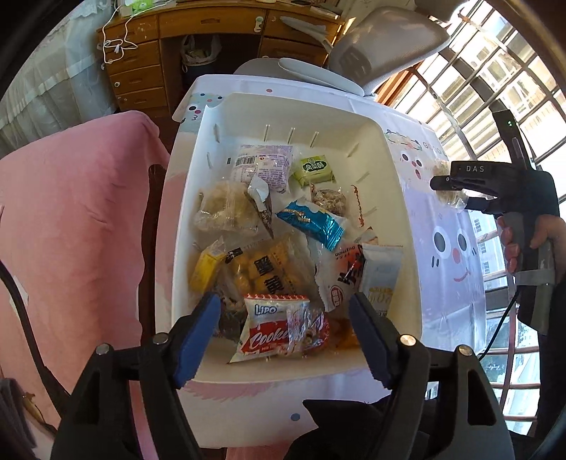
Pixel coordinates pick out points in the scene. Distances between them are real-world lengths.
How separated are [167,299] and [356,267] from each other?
0.218 m

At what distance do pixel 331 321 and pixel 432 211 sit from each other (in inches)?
12.69

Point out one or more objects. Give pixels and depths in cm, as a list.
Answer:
- bin (400,198): 23.7 cm

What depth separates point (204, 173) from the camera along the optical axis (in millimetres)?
254

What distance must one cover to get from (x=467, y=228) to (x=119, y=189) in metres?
0.854

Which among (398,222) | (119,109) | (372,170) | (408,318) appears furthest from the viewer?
(119,109)

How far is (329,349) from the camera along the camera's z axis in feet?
0.718

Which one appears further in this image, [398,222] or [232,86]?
[232,86]

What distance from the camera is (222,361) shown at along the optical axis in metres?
0.186

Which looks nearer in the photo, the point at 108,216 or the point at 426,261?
the point at 426,261

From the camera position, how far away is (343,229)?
234mm

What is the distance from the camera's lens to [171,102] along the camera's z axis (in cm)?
100.1

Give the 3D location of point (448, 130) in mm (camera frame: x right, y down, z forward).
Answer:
(575, -379, 512)

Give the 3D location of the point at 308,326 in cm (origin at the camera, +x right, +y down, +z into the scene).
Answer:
(2.5, 8.1, 19.3)

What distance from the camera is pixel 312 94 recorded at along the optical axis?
15.32 inches

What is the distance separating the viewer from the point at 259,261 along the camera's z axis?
21.8 centimetres

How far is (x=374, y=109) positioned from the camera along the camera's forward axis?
0.427 meters

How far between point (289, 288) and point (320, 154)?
8.90 inches
